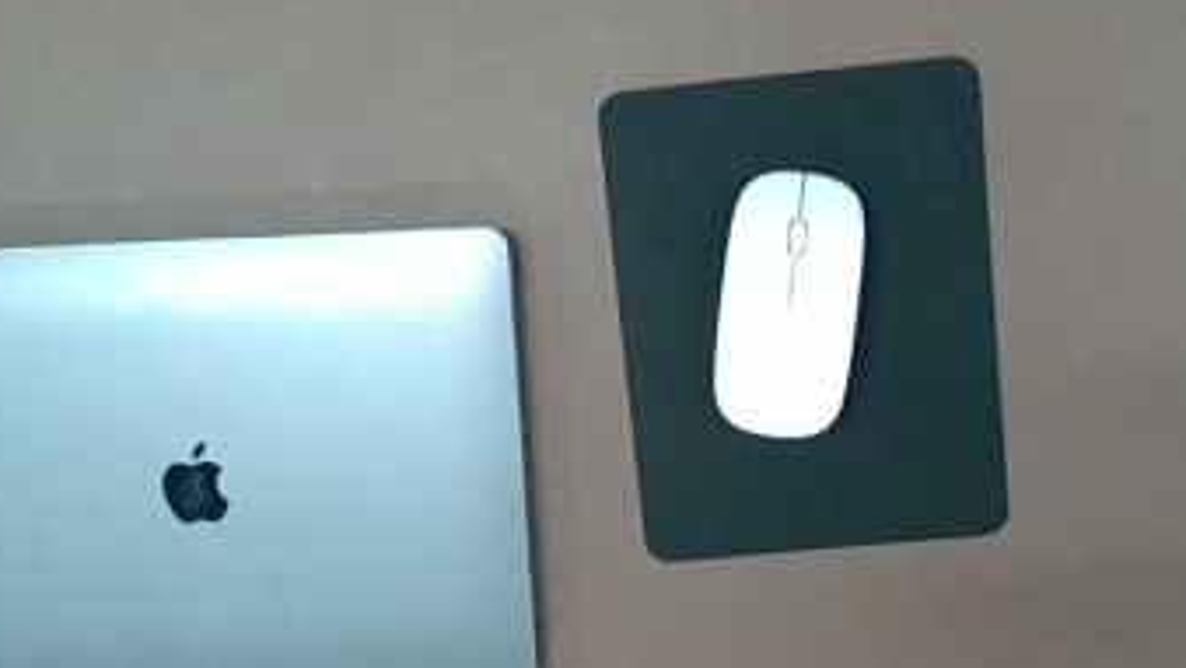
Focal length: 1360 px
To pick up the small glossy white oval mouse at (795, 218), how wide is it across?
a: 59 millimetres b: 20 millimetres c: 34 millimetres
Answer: a
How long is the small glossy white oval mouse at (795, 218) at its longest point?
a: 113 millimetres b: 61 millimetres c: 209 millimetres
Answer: a
